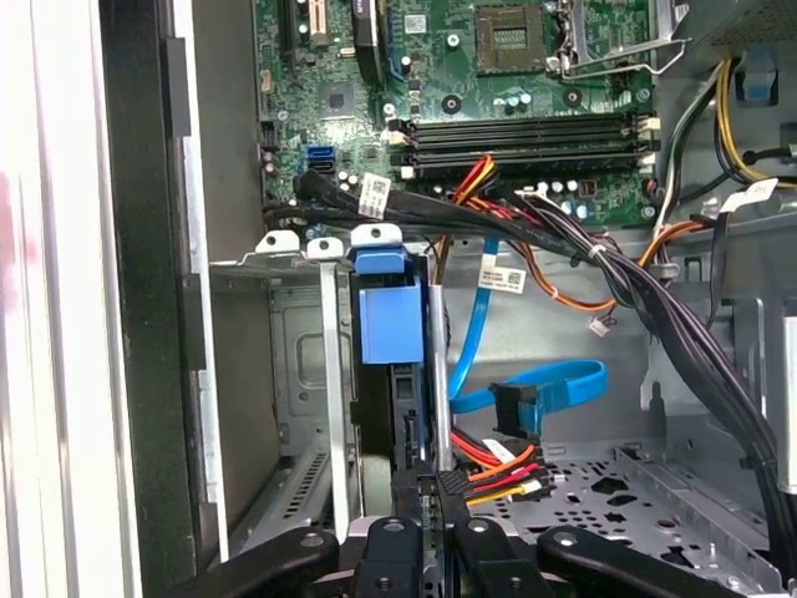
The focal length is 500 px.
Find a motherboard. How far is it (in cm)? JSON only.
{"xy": [402, 90], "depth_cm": 30.8}
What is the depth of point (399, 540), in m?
0.104
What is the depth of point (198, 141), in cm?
16.1
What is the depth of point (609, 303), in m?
0.301
